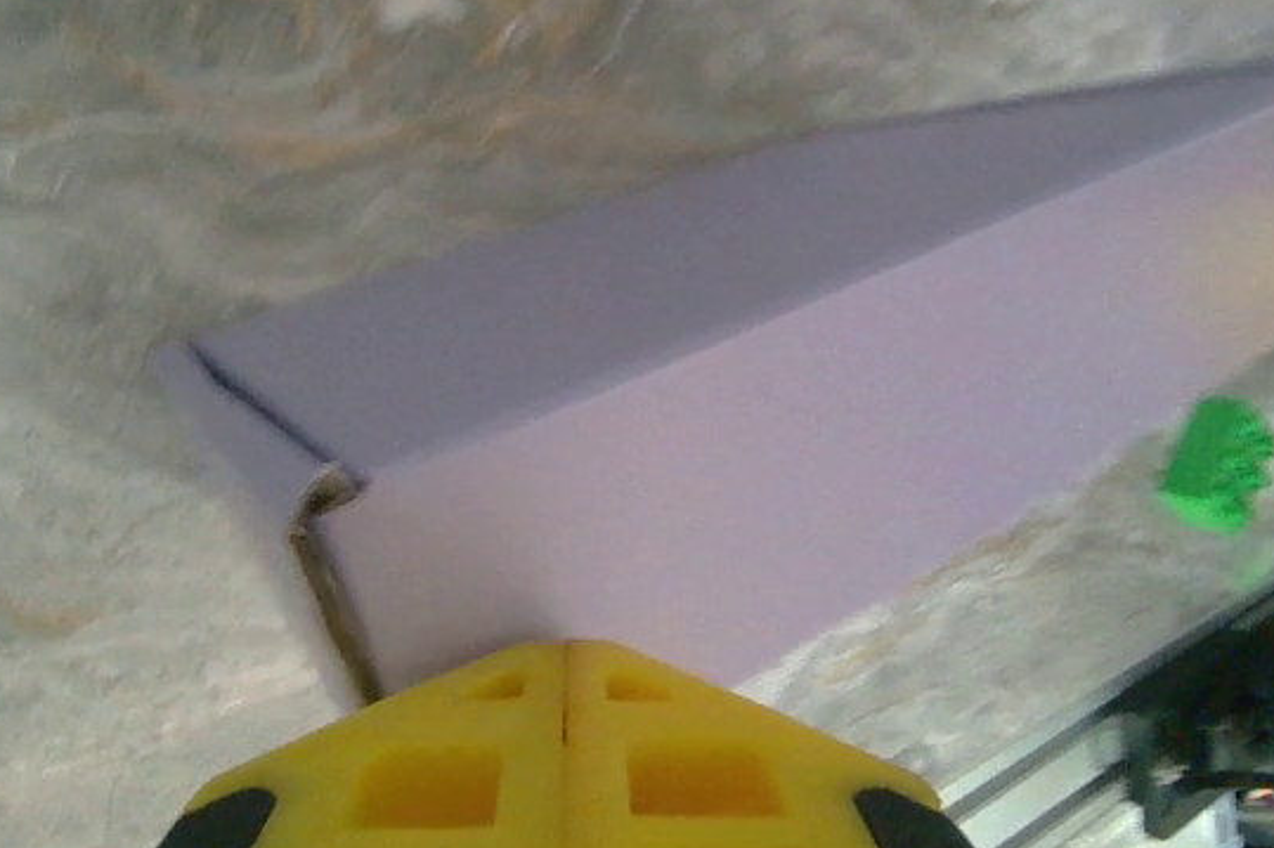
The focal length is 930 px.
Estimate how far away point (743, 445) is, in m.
0.106
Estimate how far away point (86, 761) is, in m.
0.207
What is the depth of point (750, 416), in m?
0.106
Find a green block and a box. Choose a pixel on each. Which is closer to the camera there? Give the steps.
Green block: pixel (1213, 478), depth ≈ 37.6 cm
Box: pixel (684, 419), depth ≈ 10.2 cm
Comparison: 10.2 < 37.6
Closer: box
